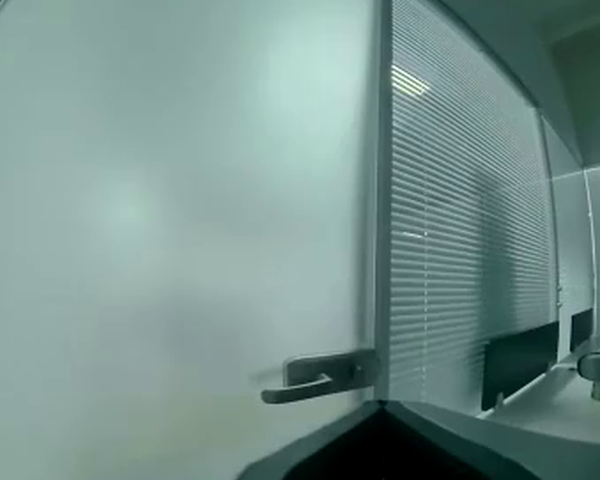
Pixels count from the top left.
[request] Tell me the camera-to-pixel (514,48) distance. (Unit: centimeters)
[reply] 113.0 cm.
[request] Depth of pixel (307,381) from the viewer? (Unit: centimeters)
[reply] 45.2 cm.
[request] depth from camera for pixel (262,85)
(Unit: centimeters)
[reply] 52.5 cm.
